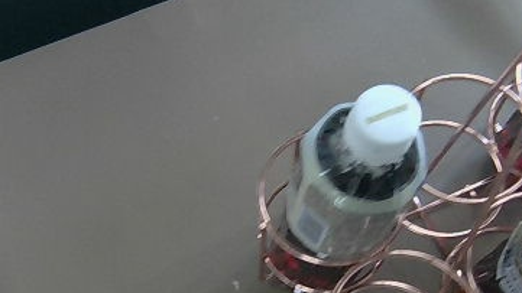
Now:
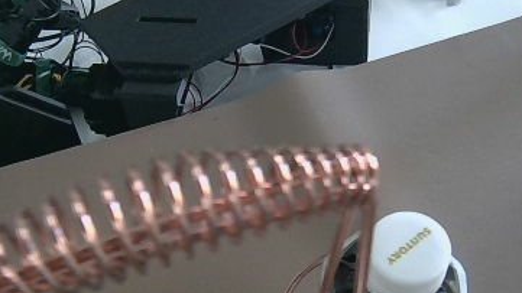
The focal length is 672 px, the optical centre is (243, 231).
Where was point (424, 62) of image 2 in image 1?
out of view
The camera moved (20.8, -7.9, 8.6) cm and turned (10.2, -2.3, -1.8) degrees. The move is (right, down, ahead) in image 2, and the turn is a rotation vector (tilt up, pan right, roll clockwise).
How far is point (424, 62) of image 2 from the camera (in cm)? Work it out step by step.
Same point in image 1: out of view, so can't triangulate
Estimated depth: about 57.8 cm
